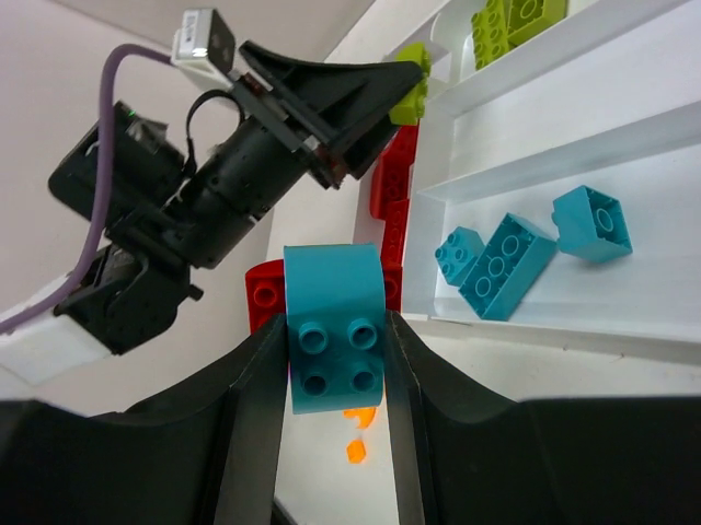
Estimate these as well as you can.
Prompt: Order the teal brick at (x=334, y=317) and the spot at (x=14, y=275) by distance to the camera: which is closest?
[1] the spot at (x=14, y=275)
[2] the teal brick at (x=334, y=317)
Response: 2

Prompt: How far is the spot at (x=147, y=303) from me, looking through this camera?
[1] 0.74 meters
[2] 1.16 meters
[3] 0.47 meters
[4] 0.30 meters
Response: 4

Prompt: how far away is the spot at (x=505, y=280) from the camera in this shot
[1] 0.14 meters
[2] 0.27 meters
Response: 2

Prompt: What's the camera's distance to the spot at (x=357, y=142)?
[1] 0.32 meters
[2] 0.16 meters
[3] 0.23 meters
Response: 1

